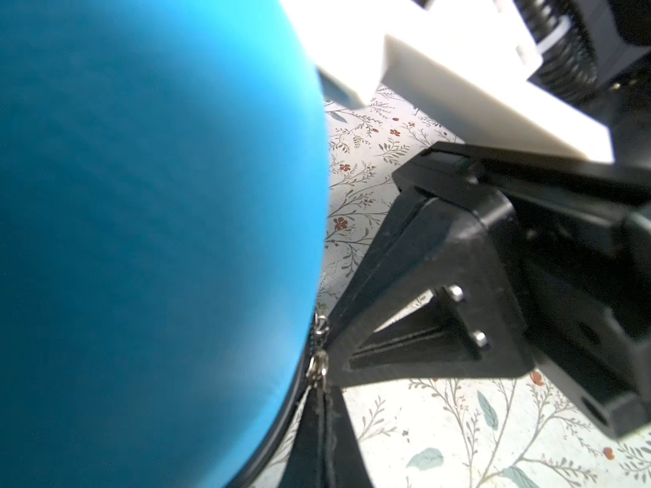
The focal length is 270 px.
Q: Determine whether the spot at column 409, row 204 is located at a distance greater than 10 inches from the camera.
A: No
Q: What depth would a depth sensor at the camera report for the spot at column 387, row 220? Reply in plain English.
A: Somewhere near 4.5 inches.
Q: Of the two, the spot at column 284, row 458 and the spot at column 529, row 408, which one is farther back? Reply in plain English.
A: The spot at column 529, row 408.
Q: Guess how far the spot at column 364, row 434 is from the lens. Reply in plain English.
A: The camera is 7.0 inches from the spot at column 364, row 434.
